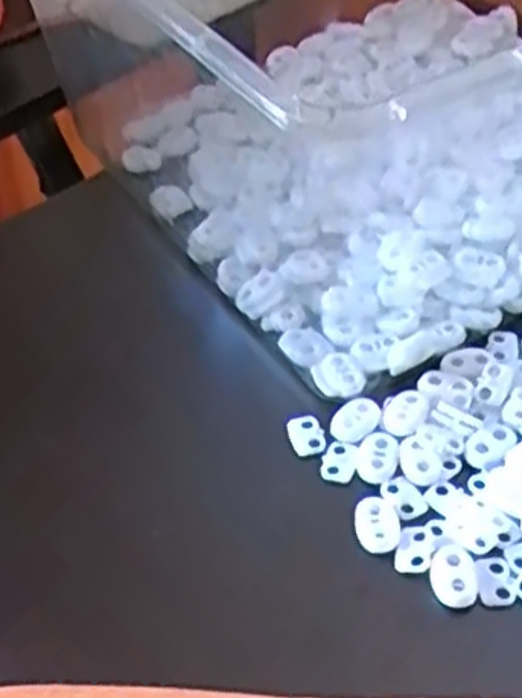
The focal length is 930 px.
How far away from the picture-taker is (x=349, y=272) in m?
0.427

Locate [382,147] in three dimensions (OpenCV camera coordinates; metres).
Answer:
(0.059, -0.096, 0.471)

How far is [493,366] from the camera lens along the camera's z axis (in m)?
0.386

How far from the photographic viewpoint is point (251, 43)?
702 mm

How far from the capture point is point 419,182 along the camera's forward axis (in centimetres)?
45.7

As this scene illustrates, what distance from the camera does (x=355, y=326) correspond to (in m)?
0.403

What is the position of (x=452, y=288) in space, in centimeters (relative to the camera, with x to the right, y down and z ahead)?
(8.1, -2.4, 40.7)

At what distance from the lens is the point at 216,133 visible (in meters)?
0.514

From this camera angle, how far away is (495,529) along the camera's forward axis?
0.333 meters

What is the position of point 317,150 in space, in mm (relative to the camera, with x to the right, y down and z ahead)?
(27, -95, 471)

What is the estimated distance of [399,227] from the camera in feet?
1.442

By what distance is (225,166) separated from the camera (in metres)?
0.480
